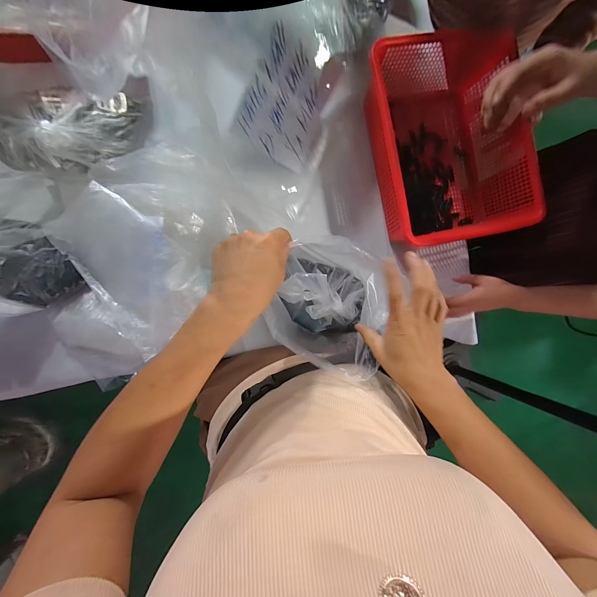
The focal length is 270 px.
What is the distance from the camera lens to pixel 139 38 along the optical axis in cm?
23.6

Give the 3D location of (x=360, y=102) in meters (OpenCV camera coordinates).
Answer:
(0.122, -0.387, 0.541)

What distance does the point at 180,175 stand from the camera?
470 mm

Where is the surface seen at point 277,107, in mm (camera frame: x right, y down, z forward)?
(-39, -360, 515)

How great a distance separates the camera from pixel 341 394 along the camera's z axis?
0.318 meters

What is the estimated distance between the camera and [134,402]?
232mm

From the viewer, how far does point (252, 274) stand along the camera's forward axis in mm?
260

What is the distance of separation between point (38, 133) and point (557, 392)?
6.514 feet

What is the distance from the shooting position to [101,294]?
464mm

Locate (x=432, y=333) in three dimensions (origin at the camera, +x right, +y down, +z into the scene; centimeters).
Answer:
(15.6, 4.1, 31.8)

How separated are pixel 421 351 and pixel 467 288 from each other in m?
0.341

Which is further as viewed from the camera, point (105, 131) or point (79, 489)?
point (105, 131)

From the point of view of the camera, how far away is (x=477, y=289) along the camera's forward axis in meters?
0.516

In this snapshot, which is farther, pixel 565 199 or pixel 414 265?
pixel 565 199

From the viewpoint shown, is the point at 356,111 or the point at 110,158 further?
the point at 356,111

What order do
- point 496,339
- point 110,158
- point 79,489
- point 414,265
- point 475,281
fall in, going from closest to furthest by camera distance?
point 79,489, point 414,265, point 110,158, point 475,281, point 496,339

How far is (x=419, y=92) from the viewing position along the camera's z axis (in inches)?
22.68

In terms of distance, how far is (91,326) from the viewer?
475 mm

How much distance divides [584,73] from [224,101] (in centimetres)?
50.4

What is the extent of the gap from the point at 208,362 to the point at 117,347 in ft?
1.022

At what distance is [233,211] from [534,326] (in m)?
1.497

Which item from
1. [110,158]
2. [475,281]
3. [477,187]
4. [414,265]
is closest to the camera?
[414,265]

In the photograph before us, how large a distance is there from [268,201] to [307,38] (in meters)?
0.286
